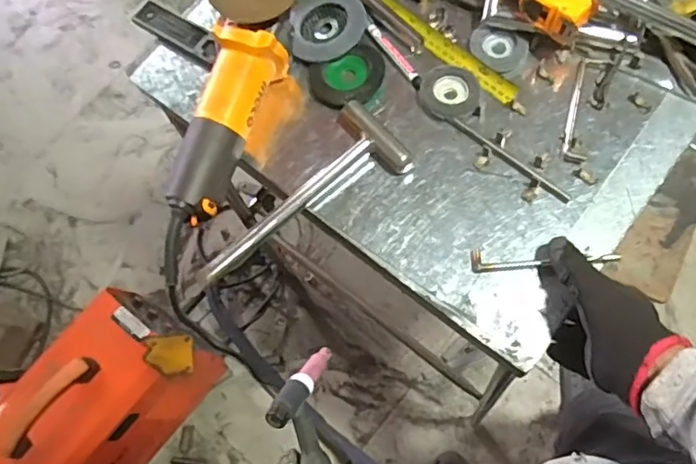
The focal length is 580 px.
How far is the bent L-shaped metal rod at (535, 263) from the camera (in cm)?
57.7
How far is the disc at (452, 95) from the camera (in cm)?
62.1
